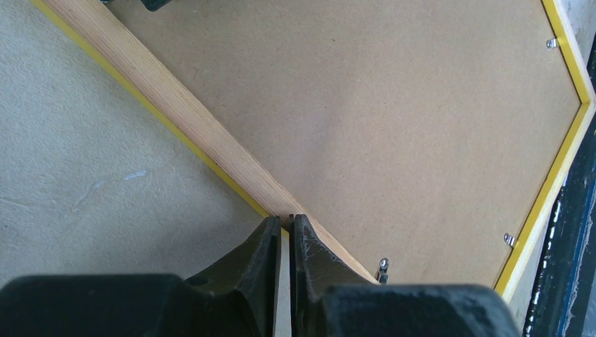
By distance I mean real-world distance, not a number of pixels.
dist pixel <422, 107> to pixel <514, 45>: 0.137m.
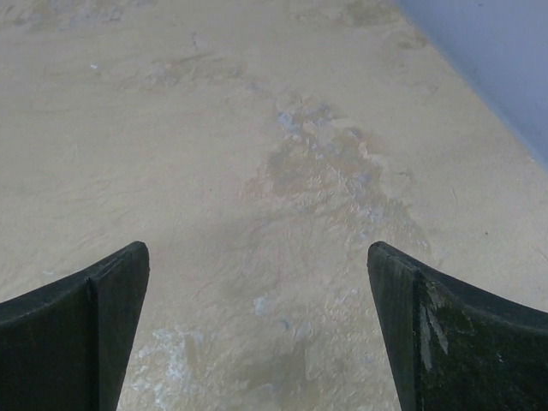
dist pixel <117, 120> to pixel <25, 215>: 0.094m.
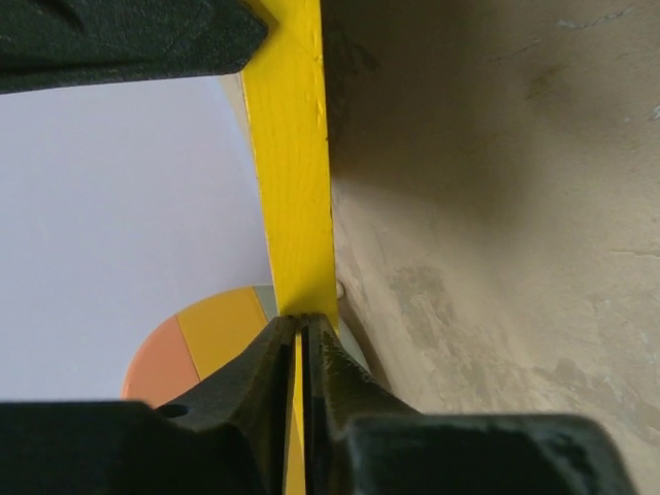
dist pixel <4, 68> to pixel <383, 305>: 0.369m.
